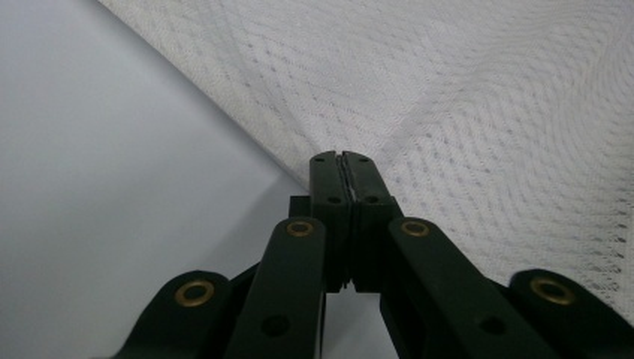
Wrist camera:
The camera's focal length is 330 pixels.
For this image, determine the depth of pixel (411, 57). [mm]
150 millimeters
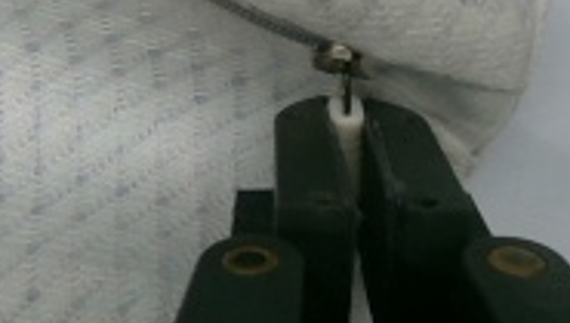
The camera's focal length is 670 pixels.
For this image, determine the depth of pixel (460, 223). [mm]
72 millimeters
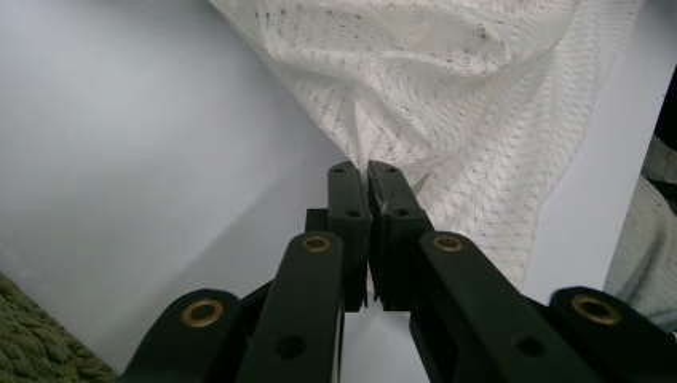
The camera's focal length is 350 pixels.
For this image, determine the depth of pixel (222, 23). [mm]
168 millimeters
